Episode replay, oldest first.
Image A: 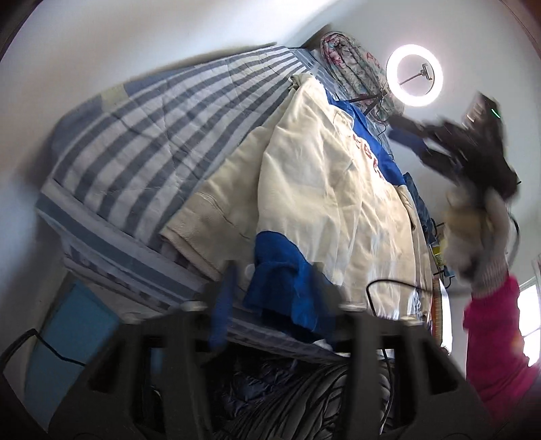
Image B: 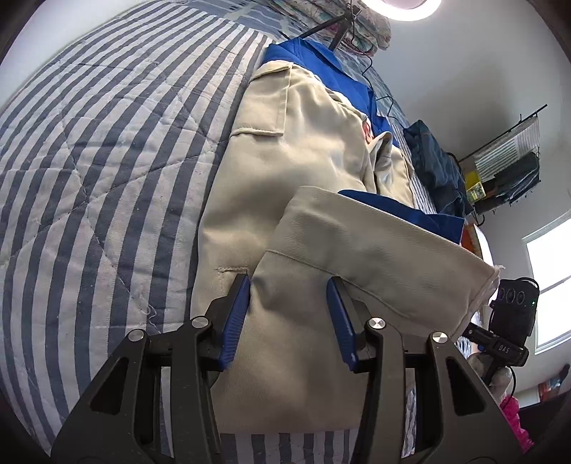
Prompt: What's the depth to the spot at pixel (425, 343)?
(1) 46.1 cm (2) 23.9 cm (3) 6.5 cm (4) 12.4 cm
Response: (3)

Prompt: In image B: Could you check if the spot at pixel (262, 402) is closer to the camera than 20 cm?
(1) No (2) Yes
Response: (2)

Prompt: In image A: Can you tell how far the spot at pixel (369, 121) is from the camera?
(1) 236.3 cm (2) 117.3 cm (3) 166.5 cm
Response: (2)

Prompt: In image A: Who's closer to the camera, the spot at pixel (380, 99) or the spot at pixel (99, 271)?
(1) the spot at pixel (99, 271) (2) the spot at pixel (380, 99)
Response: (1)

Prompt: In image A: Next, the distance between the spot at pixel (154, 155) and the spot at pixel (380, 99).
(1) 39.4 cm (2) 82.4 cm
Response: (2)

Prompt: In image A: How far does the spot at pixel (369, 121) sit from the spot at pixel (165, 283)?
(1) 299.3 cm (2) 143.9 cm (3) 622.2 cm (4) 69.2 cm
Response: (2)

